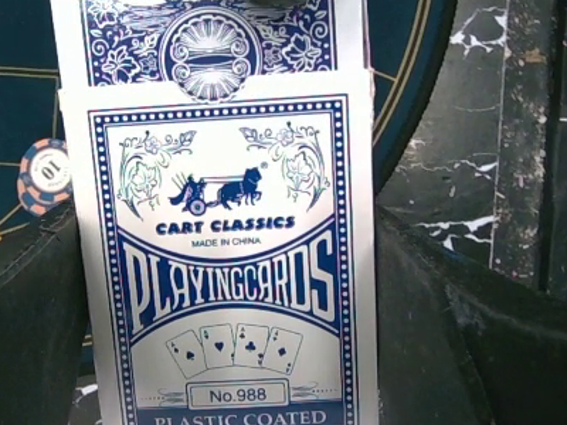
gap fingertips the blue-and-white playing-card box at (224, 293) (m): 0.033
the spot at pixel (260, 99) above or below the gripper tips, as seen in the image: above
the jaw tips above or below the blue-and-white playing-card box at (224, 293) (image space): above
